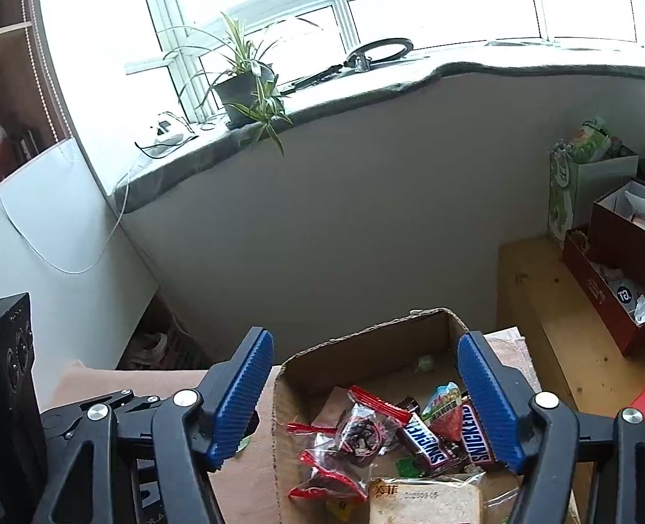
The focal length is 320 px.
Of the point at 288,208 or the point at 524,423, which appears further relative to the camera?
the point at 288,208

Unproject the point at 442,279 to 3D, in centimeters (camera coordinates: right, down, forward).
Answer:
(31.5, 4.7, 81.6)

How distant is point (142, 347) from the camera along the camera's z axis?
3.031ft

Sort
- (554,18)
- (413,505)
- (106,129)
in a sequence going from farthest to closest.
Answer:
(554,18) > (106,129) > (413,505)

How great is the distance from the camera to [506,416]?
0.07 m

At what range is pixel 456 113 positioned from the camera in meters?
0.56

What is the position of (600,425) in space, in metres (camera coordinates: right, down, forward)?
(0.073, 0.047, 0.055)

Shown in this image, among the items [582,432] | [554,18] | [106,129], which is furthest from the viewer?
[554,18]

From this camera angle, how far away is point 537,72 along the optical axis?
1.543 ft

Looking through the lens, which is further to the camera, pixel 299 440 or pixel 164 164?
pixel 164 164

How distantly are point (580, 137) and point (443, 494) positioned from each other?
690 millimetres

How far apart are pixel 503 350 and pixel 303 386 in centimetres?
20.0

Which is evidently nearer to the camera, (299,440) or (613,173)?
(299,440)

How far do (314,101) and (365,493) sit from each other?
0.66 meters

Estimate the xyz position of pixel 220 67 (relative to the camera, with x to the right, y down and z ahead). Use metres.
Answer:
(-0.488, -0.867, 1.228)

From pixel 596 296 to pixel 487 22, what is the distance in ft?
4.00

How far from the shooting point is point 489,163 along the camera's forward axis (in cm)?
61.5

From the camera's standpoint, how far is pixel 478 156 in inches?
23.90

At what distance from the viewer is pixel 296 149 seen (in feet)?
2.09

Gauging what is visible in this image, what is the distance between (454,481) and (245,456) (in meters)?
0.21

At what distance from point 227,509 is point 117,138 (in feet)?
3.19

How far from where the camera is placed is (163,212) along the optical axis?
75.7cm

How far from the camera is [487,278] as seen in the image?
2.643ft
